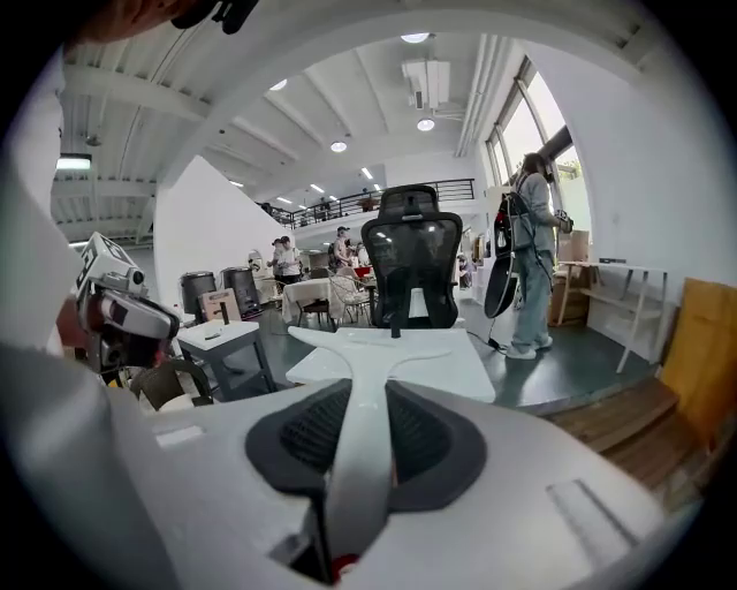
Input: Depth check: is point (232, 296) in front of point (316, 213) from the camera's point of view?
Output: Yes
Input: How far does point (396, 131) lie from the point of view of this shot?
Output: Approximately 489 centimeters
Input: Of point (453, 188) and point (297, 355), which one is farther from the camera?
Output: Point (453, 188)
